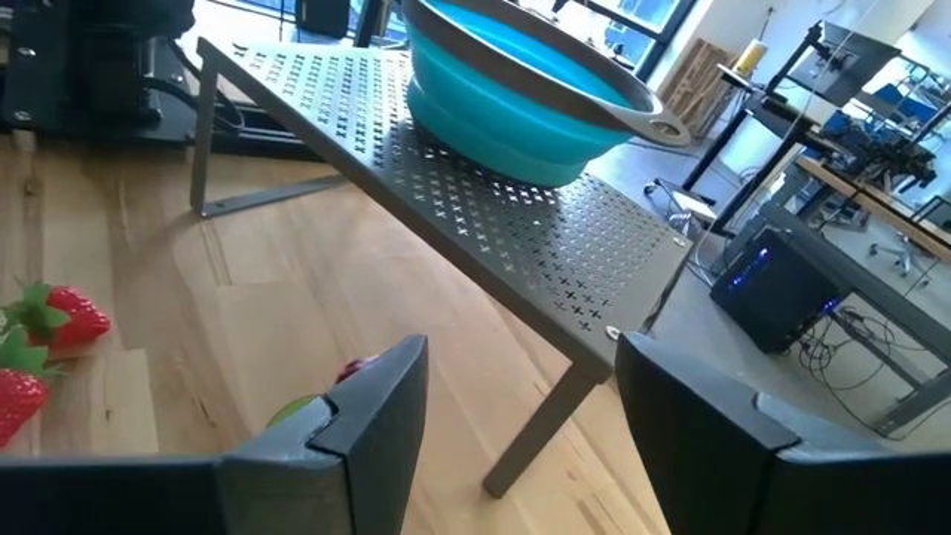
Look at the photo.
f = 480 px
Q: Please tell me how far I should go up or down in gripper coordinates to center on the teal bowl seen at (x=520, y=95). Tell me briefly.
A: It's 51 mm up.
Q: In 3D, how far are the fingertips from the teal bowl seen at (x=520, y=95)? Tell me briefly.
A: Looks like 184 mm.
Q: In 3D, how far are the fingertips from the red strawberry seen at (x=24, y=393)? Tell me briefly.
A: Looks like 247 mm.
